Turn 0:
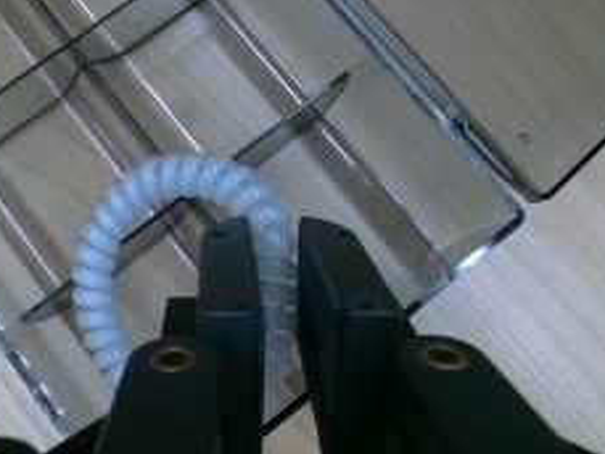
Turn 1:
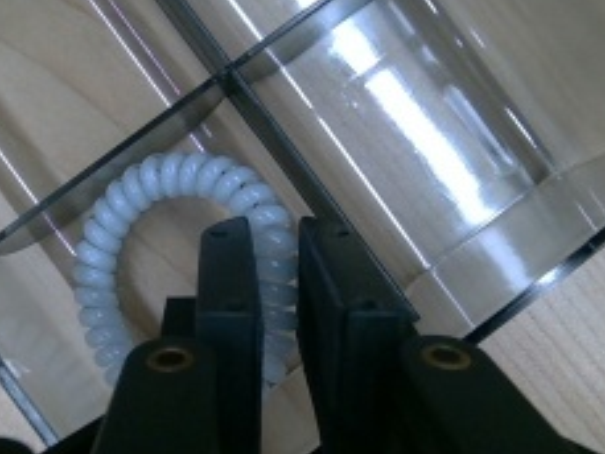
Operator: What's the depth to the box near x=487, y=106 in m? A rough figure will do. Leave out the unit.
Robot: 0.14
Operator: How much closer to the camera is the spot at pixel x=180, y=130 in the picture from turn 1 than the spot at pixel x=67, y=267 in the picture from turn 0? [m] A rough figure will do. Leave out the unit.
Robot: 0.06
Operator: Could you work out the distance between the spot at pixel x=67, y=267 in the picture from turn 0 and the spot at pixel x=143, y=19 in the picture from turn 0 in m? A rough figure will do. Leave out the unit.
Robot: 0.08
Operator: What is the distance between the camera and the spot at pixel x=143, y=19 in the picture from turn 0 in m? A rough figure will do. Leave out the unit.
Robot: 0.18
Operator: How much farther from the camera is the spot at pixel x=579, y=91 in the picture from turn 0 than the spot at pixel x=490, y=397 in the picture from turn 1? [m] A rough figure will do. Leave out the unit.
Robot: 0.15
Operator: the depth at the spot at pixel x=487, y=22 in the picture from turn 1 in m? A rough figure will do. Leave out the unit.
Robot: 0.14
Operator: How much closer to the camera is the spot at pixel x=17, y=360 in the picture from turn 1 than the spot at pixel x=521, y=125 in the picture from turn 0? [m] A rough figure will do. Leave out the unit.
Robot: 0.08
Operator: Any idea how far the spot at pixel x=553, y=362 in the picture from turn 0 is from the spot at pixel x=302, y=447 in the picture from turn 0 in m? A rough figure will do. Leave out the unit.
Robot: 0.08
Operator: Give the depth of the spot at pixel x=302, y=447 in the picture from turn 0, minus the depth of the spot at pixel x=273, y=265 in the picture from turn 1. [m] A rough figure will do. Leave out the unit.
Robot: 0.07
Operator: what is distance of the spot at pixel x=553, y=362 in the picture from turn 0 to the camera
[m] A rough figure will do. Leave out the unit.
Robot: 0.19
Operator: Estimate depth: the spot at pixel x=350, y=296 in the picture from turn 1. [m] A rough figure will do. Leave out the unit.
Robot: 0.08
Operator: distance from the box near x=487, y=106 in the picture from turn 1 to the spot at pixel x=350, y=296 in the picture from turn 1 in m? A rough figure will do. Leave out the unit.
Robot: 0.08
